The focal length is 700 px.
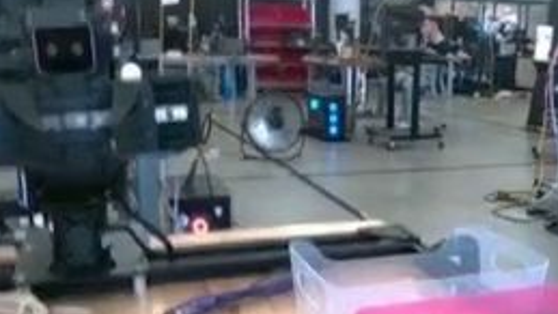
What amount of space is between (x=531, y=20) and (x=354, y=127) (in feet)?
5.663

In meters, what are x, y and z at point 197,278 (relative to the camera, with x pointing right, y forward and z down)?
(-0.086, 0.766, 0.132)

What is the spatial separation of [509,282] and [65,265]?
17.54 inches

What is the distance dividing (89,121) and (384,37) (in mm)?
5298

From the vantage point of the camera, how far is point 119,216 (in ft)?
2.721

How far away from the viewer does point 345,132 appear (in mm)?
5928

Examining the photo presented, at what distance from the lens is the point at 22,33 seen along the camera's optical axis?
600 mm

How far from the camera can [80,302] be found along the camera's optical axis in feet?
2.319

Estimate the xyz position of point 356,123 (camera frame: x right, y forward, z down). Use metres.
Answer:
(0.683, 6.084, -0.283)

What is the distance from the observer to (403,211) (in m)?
3.882

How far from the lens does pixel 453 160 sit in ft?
17.379

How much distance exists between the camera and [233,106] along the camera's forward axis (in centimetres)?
579.8

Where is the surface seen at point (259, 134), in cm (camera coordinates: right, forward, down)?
(-12.8, 550.6, -16.3)

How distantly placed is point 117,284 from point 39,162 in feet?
0.667

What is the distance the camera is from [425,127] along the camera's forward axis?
19.474ft

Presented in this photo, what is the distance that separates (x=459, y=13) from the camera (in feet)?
18.845

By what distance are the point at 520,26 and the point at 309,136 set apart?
1.975 meters

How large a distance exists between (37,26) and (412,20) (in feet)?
17.463
